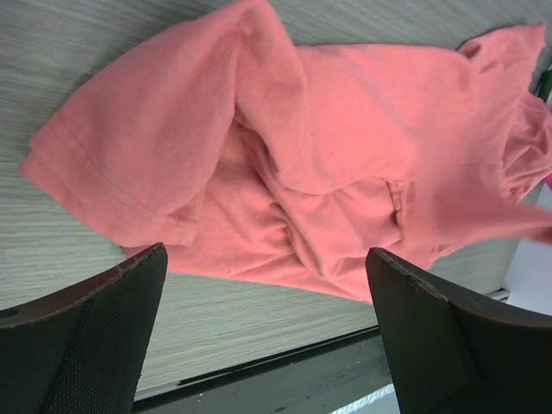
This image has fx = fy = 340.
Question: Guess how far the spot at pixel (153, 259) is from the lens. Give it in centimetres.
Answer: 12.7

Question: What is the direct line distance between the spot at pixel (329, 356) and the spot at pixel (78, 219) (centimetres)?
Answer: 33.2

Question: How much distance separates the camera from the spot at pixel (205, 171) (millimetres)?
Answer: 196

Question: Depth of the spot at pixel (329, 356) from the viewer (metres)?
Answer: 0.408

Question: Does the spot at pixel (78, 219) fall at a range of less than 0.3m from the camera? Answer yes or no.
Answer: Yes

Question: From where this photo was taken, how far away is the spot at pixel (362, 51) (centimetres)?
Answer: 28.2

